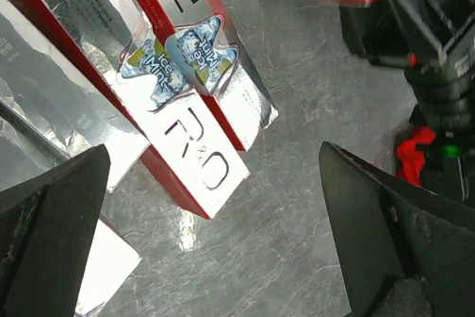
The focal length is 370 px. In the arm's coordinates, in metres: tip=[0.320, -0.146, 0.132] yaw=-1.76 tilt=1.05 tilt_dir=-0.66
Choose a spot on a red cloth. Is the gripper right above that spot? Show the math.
Red cloth: pixel (412, 158)
Spot straight below the gripper: (129, 142)
Gap right in the picture: about 0.426 m
Gap up in the picture: about -0.048 m
Picture right, in the arm's axes = (cos(yaw), sin(yaw)) = (cos(-1.76), sin(-1.76)) = (-0.188, -0.982)
Picture up, in the arm's axes = (-sin(yaw), cos(yaw)) = (0.982, -0.188)
Move = gap right * picture right + gap up * picture up = 0.426 * (-0.188, -0.982) + (-0.048) * (0.982, -0.188) = (-0.127, -0.409) m
New position = tip + move = (0.320, -0.146) + (-0.127, -0.409) = (0.193, -0.555) m
Distance to move = sqrt((-0.127)^2 + (-0.409)^2) = 0.428 m
Lined up (within 0.02 m)? 0.428 >= 0.02, so no
